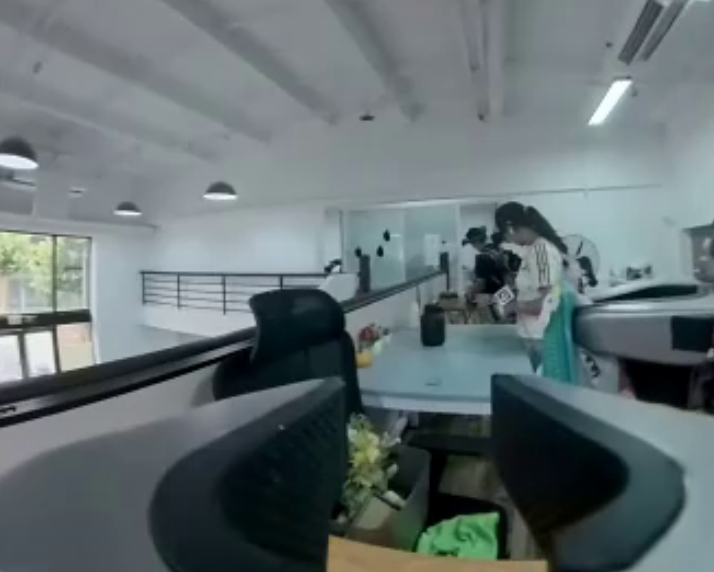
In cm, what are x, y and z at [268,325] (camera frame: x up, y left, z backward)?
(-9.9, 21.8, -83.3)

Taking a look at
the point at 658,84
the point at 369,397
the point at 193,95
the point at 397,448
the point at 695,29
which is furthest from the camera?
the point at 193,95

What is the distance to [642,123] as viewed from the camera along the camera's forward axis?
3.58 meters

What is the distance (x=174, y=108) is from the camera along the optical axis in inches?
178.82

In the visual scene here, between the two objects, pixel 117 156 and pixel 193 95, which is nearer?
pixel 193 95

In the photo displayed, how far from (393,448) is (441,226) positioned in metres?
5.05

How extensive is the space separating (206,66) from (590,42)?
476.7 centimetres

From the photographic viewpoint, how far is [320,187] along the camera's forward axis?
19.211ft

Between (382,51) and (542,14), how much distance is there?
76.11 inches

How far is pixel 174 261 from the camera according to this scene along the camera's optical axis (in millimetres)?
7161

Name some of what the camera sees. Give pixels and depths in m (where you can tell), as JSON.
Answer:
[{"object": "teal pouch", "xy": [561, 332], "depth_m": 0.163}, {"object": "green cloth", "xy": [463, 538]}]

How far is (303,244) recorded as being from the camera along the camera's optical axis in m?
5.91

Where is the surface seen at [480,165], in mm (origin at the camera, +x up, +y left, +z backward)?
(1911, -1953, -4776)

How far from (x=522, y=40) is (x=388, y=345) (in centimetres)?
344.6

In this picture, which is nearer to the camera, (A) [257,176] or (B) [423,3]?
(B) [423,3]

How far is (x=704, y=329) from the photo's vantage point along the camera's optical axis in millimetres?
113

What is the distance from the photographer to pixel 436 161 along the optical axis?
16.560 feet

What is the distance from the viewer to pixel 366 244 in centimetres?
632.6
